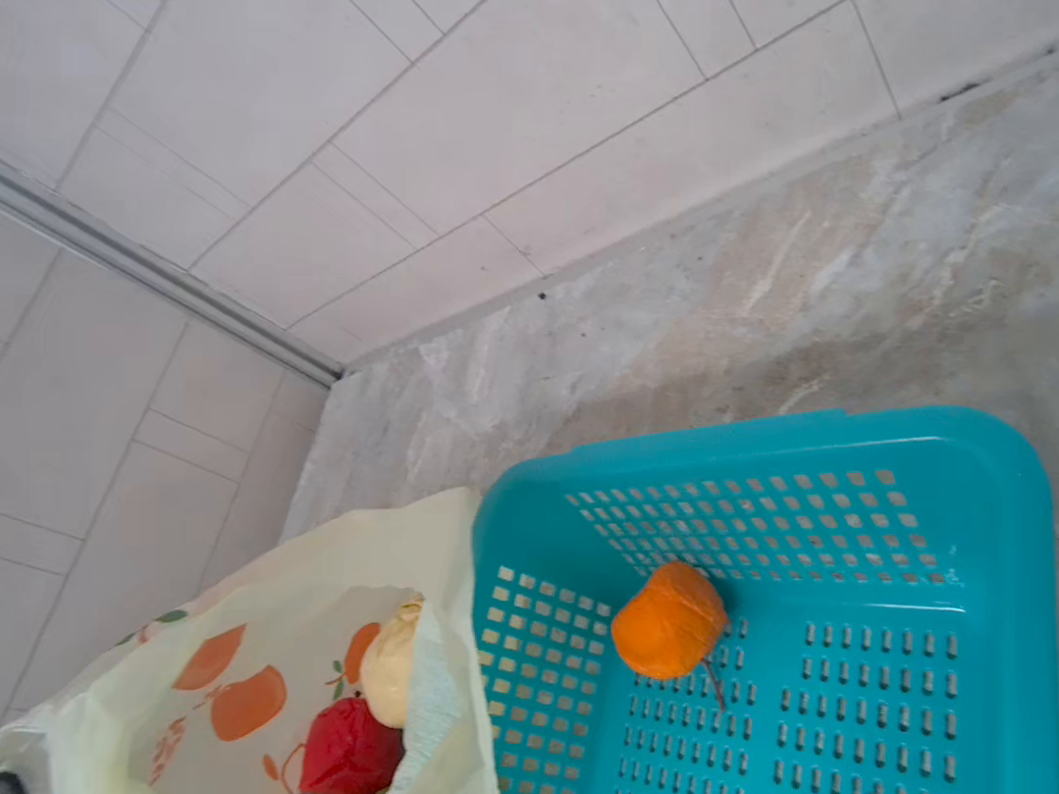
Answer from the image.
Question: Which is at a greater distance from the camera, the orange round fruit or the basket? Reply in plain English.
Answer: It's the orange round fruit.

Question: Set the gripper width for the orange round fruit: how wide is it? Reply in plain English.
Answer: It's about 5.6cm across.

